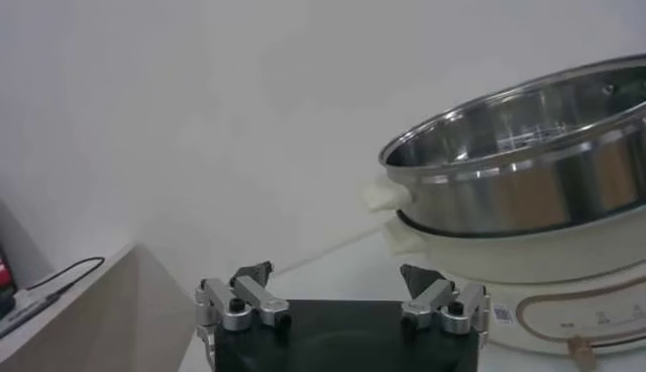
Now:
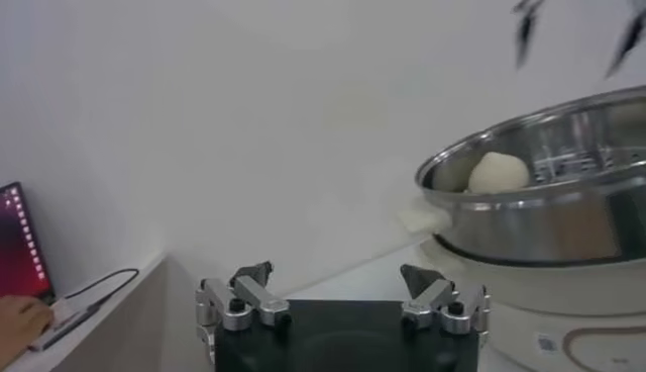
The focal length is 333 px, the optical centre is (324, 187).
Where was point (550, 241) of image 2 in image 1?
[504, 210]
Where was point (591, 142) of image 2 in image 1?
[550, 120]
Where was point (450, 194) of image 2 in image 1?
[411, 168]
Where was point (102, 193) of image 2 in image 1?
[64, 181]
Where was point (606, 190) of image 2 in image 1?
[555, 156]
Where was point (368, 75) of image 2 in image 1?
[338, 57]
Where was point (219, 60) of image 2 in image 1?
[184, 40]
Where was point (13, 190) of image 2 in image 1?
out of view
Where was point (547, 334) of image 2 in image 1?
[502, 303]
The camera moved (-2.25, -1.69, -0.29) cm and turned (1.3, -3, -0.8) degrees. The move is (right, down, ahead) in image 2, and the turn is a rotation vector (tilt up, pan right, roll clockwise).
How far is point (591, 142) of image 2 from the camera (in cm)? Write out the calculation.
In image 1: (550, 120)
Lens distortion: small
Without the rotation = (550, 120) rotated by (-1.3, 3, 0.8) degrees = (576, 129)
Parallax in x = 576 − 591 = -15 px
Pixels from centre = 576 − 324 = 252 px
Depth = (focal length × move right − pixels from centre × move ahead) ÷ parallax = (333 × (-2.25) − 252 × (-0.29)) ÷ (-15) = (-749.25 − (-73.08)) ÷ (-15) = -676.17 ÷ (-15) = 45.1 cm
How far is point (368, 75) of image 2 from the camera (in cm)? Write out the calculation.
In image 1: (338, 57)
Lens distortion: small
Without the rotation = (338, 57) rotated by (-1.3, 3, 0.8) degrees = (357, 65)
Parallax in x = 357 − 368 = -11 px
Pixels from centre = 357 − 324 = 33 px
Depth = (focal length × move right − pixels from centre × move ahead) ÷ parallax = (333 × (-2.25) − 33 × (-0.29)) ÷ (-11) = (-749.25 − (-9.57)) ÷ (-11) = -739.68 ÷ (-11) = 67.2 cm
